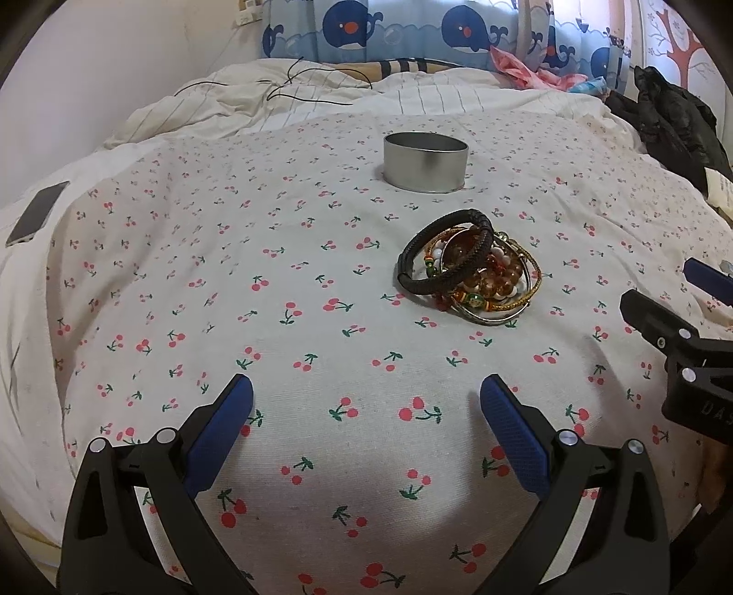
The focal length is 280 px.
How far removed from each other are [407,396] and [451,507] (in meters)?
0.05

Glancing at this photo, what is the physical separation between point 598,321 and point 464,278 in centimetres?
10.1

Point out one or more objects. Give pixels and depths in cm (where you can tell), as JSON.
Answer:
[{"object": "round silver tin", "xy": [426, 162], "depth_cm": 26.3}, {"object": "phone", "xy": [38, 212]}]

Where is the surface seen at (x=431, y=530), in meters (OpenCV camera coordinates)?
(0.025, 0.089, 0.079)

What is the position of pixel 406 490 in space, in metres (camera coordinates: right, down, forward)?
(0.016, 0.076, 0.092)

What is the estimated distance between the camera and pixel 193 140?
476 mm

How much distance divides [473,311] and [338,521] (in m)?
0.14

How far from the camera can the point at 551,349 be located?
13.3 centimetres

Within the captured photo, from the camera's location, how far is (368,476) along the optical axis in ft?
0.32

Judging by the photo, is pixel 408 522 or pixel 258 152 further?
pixel 258 152

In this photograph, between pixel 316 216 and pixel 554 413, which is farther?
pixel 316 216

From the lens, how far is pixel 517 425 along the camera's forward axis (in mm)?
75

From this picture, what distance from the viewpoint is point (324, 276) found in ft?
0.67

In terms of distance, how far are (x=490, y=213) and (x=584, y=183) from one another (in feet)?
0.67

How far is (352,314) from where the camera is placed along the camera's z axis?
0.17m

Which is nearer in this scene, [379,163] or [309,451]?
[309,451]

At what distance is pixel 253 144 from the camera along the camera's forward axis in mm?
510

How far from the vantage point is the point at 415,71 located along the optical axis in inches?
31.94
